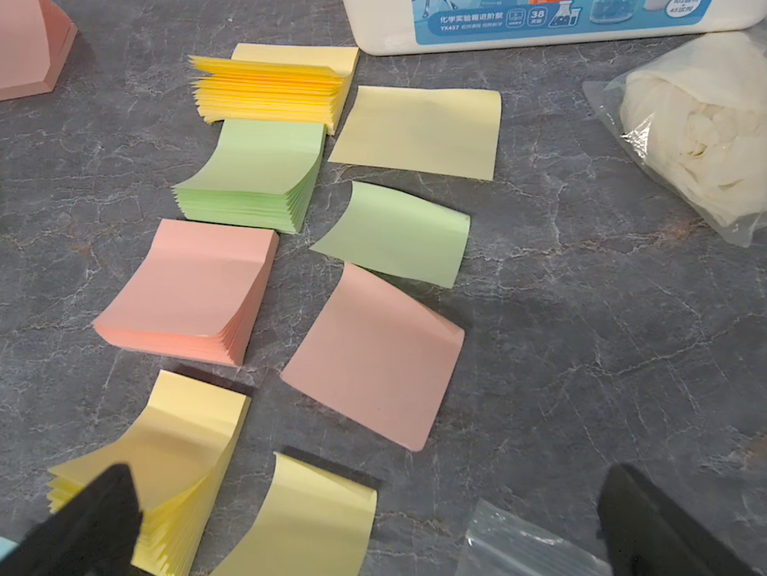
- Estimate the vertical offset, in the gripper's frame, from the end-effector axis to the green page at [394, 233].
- Move the gripper 4.2 cm down.
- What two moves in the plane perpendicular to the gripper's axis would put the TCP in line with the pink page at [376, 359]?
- You'd move 0.3 cm right and 7.9 cm down.
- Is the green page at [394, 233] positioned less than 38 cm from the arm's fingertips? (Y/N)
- Y.
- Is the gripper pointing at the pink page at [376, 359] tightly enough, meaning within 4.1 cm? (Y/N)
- N.
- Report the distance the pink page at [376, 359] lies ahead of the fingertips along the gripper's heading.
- 12.6 cm along the approach axis.
